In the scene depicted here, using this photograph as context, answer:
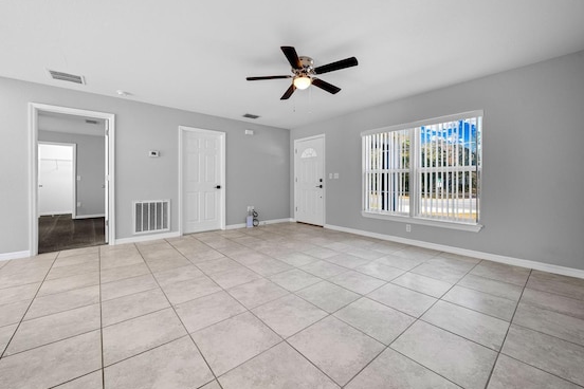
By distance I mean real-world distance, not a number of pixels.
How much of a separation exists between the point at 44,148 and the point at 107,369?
9.64 meters

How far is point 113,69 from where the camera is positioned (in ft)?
10.2

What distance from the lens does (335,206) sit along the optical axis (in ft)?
18.3

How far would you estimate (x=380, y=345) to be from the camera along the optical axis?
1668 millimetres

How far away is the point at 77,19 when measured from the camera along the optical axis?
2147 millimetres

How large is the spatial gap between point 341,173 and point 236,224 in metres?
2.74

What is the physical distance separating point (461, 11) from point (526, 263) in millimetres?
3106

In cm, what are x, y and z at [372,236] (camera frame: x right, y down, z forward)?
(160, 82, 486)

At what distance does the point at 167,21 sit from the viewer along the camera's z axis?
2198 millimetres

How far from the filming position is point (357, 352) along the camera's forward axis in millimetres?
1597

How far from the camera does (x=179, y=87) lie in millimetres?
3726

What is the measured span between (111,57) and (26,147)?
6.75ft

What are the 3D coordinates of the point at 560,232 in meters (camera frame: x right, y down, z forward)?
(3.18, 0.44, 2.95)

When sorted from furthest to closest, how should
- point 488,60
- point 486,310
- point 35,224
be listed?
point 35,224
point 488,60
point 486,310

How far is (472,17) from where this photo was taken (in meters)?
2.17

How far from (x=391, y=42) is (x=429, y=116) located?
6.08 feet

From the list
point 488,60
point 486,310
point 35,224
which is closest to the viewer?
point 486,310

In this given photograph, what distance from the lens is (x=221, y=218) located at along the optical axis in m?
5.60

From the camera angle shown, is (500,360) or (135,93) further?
(135,93)

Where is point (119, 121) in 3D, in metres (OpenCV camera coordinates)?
(-3.09, -1.32, 4.20)

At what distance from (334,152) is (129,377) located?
502cm

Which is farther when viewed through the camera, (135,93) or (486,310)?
(135,93)

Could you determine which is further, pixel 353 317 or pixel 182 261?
pixel 182 261
